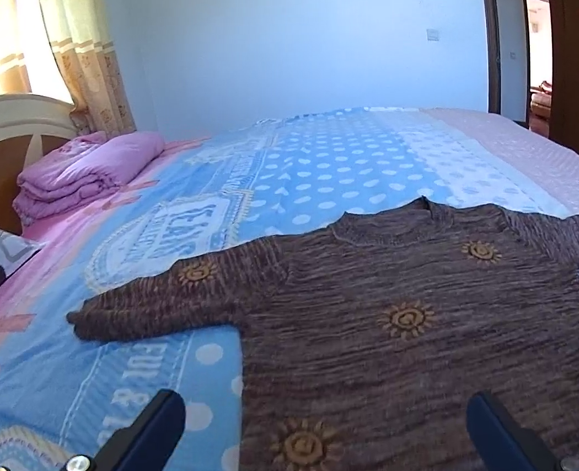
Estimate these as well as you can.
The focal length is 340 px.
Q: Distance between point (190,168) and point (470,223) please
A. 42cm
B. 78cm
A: B
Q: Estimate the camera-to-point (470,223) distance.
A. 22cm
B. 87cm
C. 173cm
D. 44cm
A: D
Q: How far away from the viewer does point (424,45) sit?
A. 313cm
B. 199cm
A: B
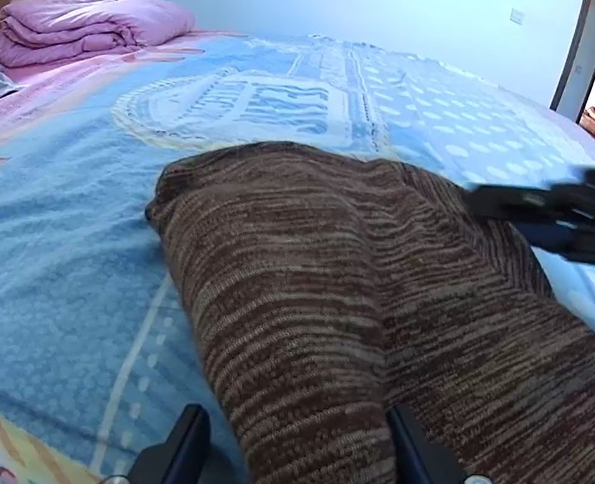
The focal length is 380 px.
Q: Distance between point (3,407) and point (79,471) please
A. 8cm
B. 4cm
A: B
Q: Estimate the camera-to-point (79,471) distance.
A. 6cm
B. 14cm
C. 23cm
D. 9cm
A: D
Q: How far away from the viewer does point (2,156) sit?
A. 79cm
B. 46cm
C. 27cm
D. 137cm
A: C
